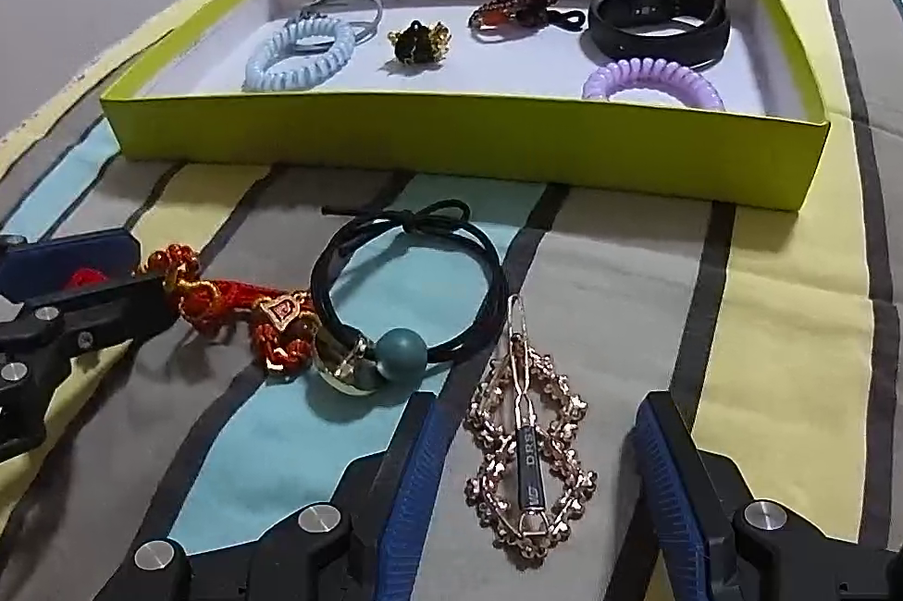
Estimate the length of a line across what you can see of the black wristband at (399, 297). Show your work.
True size ~ 5.1 cm
Endpoints: (312, 303), (508, 290)
Apparent size = sqrt((508 - 312)**2 + (303 - 290)**2) = 196 px
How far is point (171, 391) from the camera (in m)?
0.129
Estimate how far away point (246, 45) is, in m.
0.271
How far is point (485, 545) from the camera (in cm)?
10.7
